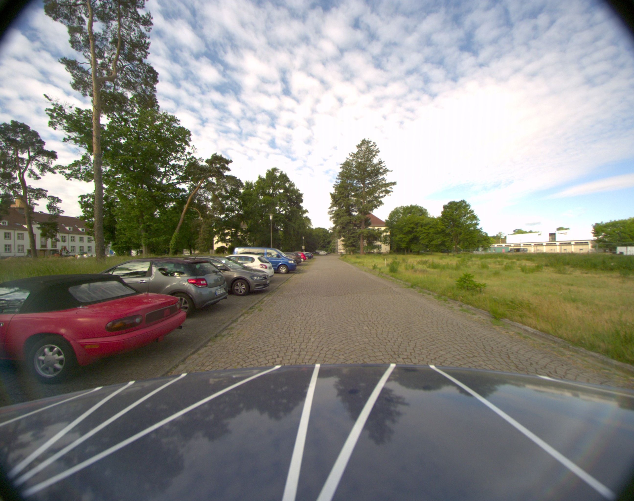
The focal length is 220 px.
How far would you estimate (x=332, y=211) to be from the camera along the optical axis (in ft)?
205

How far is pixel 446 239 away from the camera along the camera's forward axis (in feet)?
147

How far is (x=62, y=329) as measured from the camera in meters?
2.71

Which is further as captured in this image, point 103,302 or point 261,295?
point 261,295

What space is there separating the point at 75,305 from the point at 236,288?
16.3 ft

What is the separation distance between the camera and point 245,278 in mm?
8100

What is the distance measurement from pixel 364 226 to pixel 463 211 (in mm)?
21341

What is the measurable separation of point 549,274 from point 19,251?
122 metres

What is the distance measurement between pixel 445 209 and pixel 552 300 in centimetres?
4501

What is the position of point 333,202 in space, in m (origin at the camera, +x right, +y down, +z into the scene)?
(3.88, -13.15, 57.62)

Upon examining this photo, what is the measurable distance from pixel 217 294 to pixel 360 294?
5147mm

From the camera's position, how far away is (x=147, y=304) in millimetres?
3851

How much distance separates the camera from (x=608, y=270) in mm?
13291

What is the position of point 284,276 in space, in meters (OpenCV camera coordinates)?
(-2.38, 1.65, 15.90)

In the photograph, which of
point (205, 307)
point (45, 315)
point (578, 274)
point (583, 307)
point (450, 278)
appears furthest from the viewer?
point (578, 274)

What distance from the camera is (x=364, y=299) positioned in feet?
26.2

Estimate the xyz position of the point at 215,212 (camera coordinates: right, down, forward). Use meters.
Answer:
(-19.42, -7.66, 41.99)

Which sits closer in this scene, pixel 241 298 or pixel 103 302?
pixel 103 302

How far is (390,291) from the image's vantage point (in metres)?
9.61

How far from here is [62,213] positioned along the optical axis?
123 ft

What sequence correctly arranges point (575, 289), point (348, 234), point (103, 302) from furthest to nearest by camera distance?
1. point (348, 234)
2. point (575, 289)
3. point (103, 302)

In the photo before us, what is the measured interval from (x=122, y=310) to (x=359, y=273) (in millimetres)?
15091

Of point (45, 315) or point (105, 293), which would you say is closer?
point (45, 315)
